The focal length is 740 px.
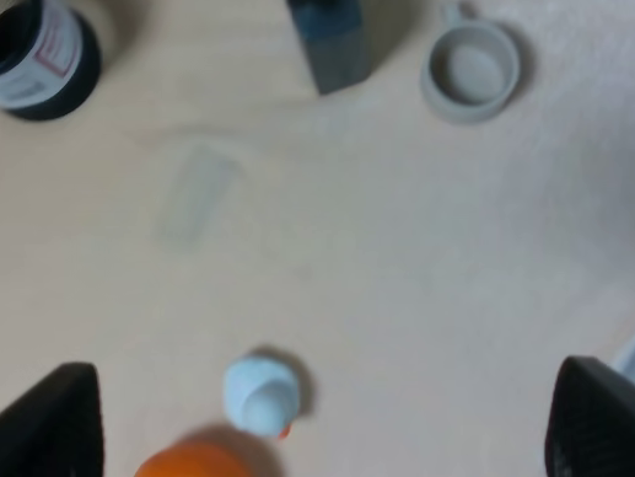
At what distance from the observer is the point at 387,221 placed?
0.47 metres

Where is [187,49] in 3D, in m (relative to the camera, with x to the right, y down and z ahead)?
(-0.086, -0.124, 0.487)

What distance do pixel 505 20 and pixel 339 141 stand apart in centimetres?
12.8

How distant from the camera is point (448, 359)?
0.46m

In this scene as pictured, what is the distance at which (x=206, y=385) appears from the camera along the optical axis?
18.31 inches

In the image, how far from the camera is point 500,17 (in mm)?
472

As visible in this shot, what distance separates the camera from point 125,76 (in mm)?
489

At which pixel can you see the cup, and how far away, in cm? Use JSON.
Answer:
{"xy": [469, 69], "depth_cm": 46.9}

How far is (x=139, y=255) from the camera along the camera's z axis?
477 millimetres

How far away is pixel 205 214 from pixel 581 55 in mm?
253

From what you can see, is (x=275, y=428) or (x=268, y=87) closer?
(x=275, y=428)

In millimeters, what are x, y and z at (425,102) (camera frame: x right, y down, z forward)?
(68, -85, 471)

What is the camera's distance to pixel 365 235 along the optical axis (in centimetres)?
46.6

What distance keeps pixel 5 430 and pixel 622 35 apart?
463 mm

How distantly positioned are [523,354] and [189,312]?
0.20 m

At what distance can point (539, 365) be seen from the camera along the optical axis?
45.1 cm

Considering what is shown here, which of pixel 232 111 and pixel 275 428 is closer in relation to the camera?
pixel 275 428
